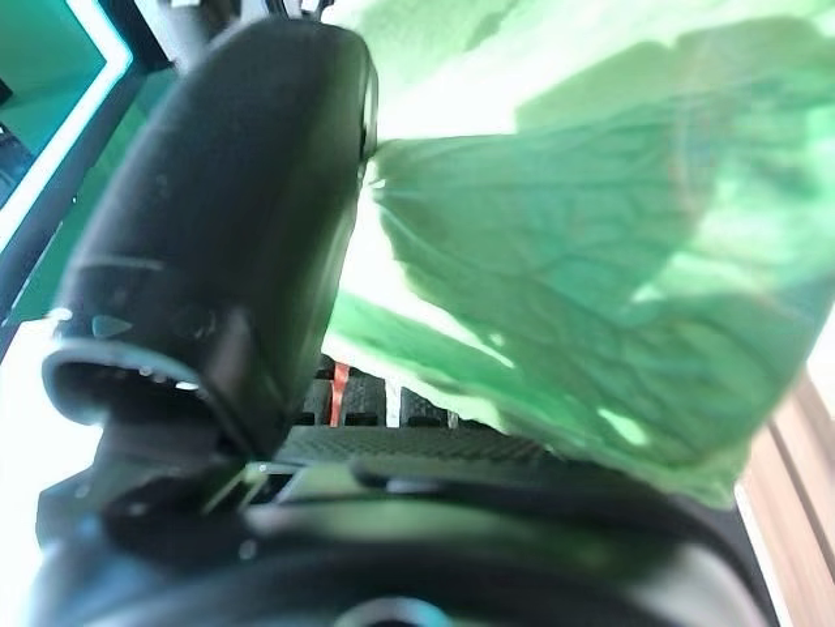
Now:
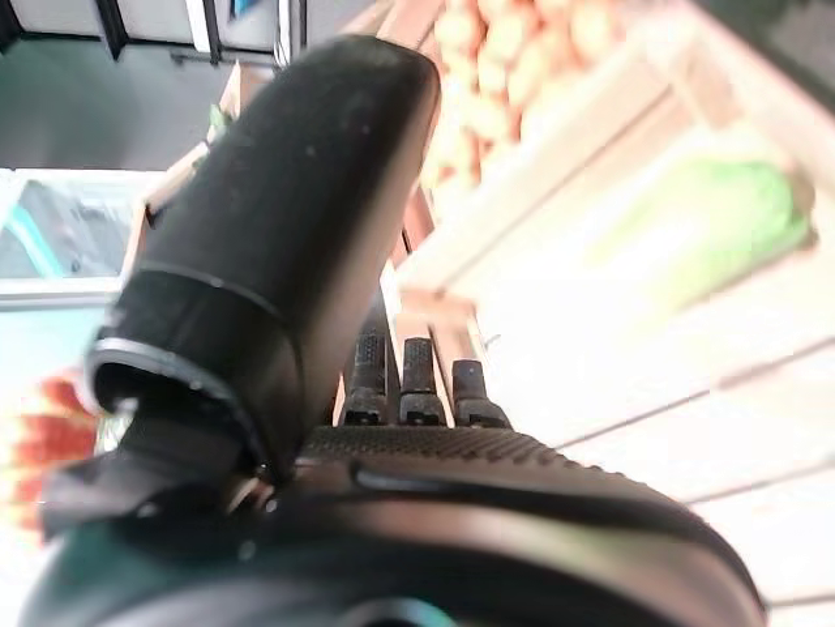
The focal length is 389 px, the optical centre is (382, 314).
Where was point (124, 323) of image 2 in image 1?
on the gripper
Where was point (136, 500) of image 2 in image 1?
on the gripper
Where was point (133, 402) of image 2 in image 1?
on the gripper
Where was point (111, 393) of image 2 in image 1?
on the gripper
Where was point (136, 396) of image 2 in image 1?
on the gripper
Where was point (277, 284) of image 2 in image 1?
on the gripper
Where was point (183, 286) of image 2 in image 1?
on the gripper
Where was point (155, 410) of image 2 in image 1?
on the gripper
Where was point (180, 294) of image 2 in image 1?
on the gripper
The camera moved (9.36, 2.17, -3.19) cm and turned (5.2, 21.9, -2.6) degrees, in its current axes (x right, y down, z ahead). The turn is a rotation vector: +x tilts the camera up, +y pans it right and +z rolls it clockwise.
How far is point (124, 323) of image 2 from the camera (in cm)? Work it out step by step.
Same point in image 1: it moves with the camera, so can't triangulate
Estimated depth ≈ 5.0 cm
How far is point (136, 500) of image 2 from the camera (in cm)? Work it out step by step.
Same point in image 1: it moves with the camera, so can't triangulate
Estimated depth ≈ 5.0 cm
